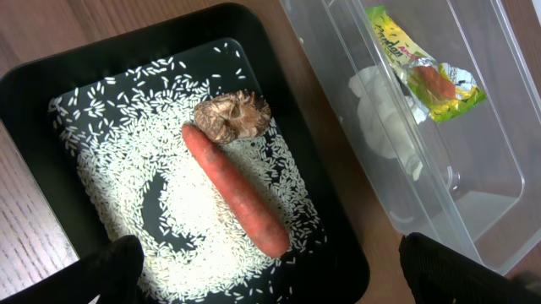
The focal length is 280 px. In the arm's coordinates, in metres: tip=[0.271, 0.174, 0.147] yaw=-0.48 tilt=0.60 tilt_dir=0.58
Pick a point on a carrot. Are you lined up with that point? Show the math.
Carrot: pixel (264, 228)
Spot straight below the gripper: (215, 200)
Offset right in the image ≈ 0.036 m
Offset up in the image ≈ -0.021 m
Image right, in the arm's axes = (cos(yaw), sin(yaw)) = (cos(-0.48), sin(-0.48)) = (0.887, -0.462)
Image up, in the arm's axes = (-sin(yaw), cos(yaw)) = (0.462, 0.887)
Move = offset right * image right + offset up * image up = 0.036 * (0.887, -0.462) + (-0.021) * (0.462, 0.887) = (0.022, -0.035) m
Target = tip + move = (0.271, 0.174) + (0.022, -0.035) = (0.293, 0.139) m
Length of the move = sqrt(0.022^2 + (-0.035)^2) = 0.041 m
Lined up (within 0.02 m)? 0.041 >= 0.02, so no
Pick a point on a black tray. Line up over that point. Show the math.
Black tray: pixel (47, 77)
Spot straight below the gripper: (215, 200)
Offset right in the image ≈ -0.121 m
Offset up in the image ≈ 0.089 m
Image right, in the arm's axes = (cos(yaw), sin(yaw)) = (cos(-0.48), sin(-0.48)) = (0.887, -0.462)
Image up, in the arm's axes = (-sin(yaw), cos(yaw)) = (0.462, 0.887)
Move = offset right * image right + offset up * image up = -0.121 * (0.887, -0.462) + 0.089 * (0.462, 0.887) = (-0.066, 0.135) m
Target = tip + move = (0.271, 0.174) + (-0.066, 0.135) = (0.205, 0.309) m
Length of the move = sqrt((-0.066)^2 + 0.135^2) = 0.150 m
Lined up already (within 0.02 m)? 0.150 >= 0.02, so no
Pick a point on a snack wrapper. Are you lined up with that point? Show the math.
Snack wrapper: pixel (442, 84)
Spot straight below the gripper: (215, 200)
Offset right in the image ≈ 0.176 m
Offset up in the image ≈ 0.099 m
Image right, in the arm's axes = (cos(yaw), sin(yaw)) = (cos(-0.48), sin(-0.48)) = (0.887, -0.462)
Image up, in the arm's axes = (-sin(yaw), cos(yaw)) = (0.462, 0.887)
Move = offset right * image right + offset up * image up = 0.176 * (0.887, -0.462) + 0.099 * (0.462, 0.887) = (0.202, 0.007) m
Target = tip + move = (0.271, 0.174) + (0.202, 0.007) = (0.473, 0.181) m
Length of the move = sqrt(0.202^2 + 0.007^2) = 0.202 m
Lined up (within 0.02 m)? 0.202 >= 0.02, so no
